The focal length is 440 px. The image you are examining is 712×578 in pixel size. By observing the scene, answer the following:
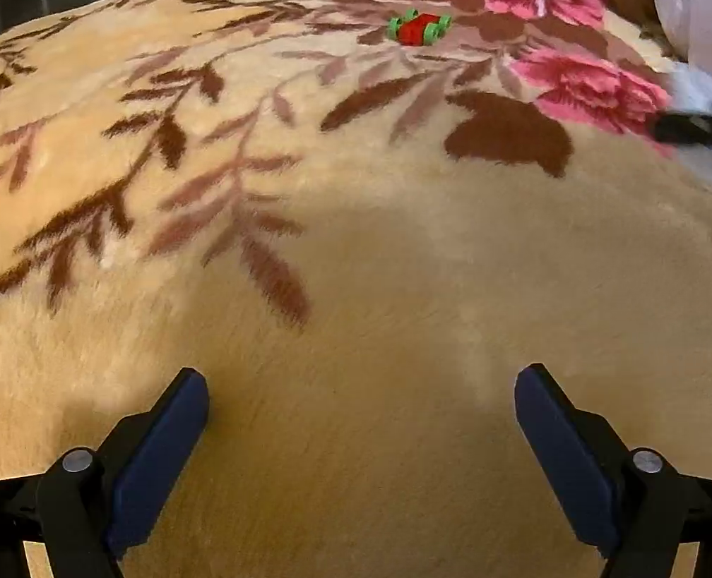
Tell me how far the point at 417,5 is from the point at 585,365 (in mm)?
432

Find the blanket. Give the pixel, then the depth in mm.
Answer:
[362,296], 153 mm

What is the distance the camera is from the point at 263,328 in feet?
0.455

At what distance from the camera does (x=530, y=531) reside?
0.313 feet

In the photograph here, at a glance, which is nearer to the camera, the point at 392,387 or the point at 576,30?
the point at 392,387

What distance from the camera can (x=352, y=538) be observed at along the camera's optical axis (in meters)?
0.096

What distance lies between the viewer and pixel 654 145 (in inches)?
10.90

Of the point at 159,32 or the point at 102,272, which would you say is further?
the point at 159,32

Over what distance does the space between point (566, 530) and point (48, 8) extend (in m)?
0.891

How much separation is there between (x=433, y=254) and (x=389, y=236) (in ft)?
0.070

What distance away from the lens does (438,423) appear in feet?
0.386

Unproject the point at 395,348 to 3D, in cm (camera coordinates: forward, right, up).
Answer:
(13.6, 1.2, -1.9)

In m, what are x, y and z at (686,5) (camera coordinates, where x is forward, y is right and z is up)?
(0.356, 0.441, 0.368)

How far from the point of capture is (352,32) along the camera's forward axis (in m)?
0.333

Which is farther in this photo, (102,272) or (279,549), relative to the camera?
(102,272)

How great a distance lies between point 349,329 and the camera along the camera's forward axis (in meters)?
0.140

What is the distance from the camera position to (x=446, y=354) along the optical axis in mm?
135

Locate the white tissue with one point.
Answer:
(693, 91)

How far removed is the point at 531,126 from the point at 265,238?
0.660 ft
